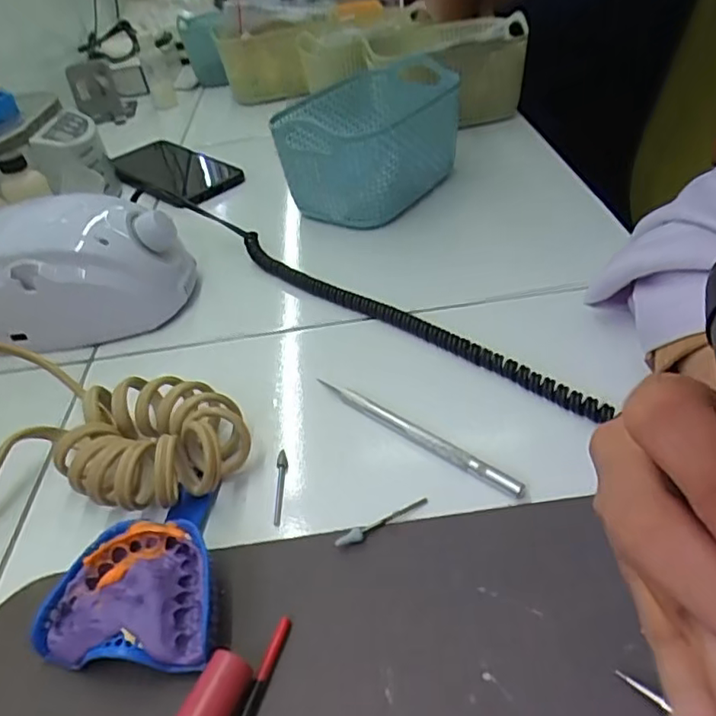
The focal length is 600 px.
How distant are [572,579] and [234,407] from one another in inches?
7.27

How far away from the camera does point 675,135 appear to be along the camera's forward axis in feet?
3.515

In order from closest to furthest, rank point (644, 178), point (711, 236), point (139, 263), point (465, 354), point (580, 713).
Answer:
point (580, 713) → point (711, 236) → point (465, 354) → point (139, 263) → point (644, 178)

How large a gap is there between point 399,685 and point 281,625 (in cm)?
5.2

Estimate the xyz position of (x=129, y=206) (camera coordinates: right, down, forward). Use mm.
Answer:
(-166, -110, 434)

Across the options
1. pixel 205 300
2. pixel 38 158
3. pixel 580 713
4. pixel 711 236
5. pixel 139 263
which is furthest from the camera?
pixel 38 158

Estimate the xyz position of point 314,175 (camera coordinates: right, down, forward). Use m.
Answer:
(-0.034, -0.146, 0.476)

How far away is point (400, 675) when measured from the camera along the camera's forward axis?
0.729ft

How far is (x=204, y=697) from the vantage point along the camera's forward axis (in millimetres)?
209

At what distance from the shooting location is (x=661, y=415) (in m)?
0.129

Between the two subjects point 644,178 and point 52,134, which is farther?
point 644,178

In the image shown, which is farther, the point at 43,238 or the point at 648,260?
the point at 43,238

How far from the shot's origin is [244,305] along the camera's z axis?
1.518 feet

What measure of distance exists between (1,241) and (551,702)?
0.419m

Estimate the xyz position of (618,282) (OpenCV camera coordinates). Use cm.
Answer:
(14.8, -4.3, 33.8)

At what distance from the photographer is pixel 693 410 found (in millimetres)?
127

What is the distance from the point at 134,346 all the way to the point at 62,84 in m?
0.628

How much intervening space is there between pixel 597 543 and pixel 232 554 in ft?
0.527

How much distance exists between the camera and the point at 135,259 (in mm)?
404

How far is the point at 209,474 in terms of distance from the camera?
0.287 meters

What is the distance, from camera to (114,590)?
238mm

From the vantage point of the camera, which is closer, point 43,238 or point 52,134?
point 43,238

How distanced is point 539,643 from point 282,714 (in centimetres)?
9.9
